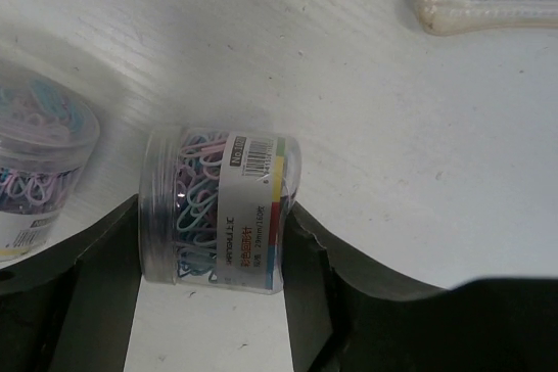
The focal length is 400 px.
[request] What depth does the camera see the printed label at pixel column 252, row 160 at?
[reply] Estimated at 13 cm.
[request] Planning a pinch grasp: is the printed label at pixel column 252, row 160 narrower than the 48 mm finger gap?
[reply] Yes
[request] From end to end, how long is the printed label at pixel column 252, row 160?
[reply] Roughly 5 cm at its longest.
